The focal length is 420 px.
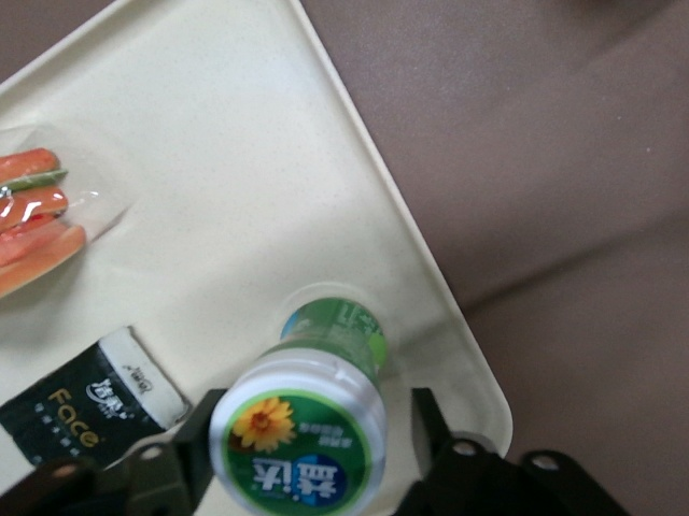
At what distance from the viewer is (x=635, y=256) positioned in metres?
0.182

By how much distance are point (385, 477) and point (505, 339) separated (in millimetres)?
95

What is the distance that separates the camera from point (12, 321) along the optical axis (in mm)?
221

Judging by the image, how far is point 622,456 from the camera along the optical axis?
0.657 feet

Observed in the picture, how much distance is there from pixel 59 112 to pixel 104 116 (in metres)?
0.023

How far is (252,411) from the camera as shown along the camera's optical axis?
0.122 m

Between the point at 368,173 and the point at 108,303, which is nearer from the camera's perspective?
the point at 368,173

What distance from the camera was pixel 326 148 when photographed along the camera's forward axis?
18.6cm

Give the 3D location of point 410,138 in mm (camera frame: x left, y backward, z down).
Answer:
(-27, -183, -53)

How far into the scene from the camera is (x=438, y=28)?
0.568 feet

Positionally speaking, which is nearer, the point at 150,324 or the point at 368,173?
the point at 368,173

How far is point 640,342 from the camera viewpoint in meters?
0.189

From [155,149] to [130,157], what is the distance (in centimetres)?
1.3

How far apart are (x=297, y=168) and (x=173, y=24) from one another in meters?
0.083

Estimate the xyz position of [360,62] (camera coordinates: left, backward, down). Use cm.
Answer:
(-0.5, -17.9, -8.5)

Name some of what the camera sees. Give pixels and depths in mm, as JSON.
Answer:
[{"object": "black packet", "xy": [92, 403], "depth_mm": 192}, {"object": "cream tray", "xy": [216, 161], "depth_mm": 192}, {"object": "green gum", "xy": [307, 413], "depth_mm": 120}, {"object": "wrapped sandwich", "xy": [32, 220], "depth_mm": 186}]

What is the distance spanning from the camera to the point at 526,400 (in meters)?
0.200

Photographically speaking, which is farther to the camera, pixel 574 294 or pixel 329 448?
pixel 574 294
